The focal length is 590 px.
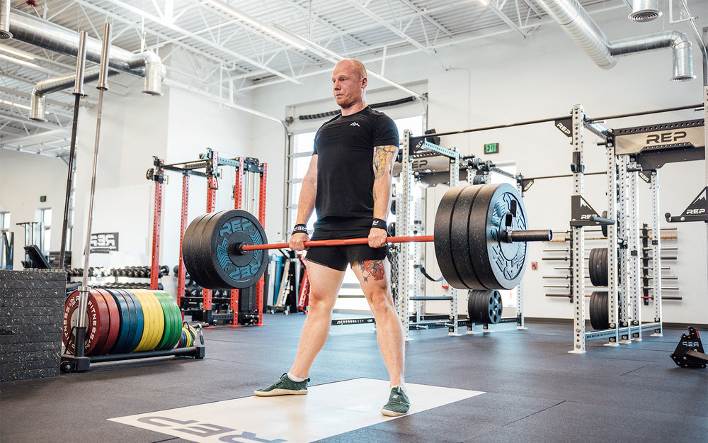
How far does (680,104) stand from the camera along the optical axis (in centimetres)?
729

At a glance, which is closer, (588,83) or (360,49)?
(588,83)

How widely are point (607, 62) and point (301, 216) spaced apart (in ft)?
20.7

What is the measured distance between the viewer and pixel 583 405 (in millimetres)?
2316

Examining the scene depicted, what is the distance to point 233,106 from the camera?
9.86 metres

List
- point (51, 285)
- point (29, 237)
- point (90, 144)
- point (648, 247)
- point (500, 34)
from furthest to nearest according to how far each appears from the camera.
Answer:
point (29, 237), point (90, 144), point (500, 34), point (648, 247), point (51, 285)

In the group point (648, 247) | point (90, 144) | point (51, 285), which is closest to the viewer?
point (51, 285)

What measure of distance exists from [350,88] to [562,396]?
61.4 inches

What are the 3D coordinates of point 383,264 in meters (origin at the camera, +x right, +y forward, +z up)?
(0.11, 2.15, -0.16)

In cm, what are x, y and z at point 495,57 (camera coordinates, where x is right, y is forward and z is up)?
(210, 875, 242)

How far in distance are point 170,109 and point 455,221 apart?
8.70m

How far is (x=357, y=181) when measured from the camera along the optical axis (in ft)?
7.25

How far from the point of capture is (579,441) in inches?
68.1

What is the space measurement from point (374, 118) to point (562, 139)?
6.46 meters

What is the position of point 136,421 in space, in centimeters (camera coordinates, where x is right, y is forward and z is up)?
(-70, 192, -65)

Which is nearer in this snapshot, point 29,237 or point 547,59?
point 547,59

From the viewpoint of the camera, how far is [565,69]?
8141 mm

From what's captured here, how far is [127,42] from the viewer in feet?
32.4

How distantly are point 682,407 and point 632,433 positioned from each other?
2.01 feet

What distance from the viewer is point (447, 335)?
571 cm

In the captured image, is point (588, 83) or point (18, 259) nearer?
point (588, 83)

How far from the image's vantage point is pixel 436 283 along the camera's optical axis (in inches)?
349

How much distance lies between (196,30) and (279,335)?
227 inches
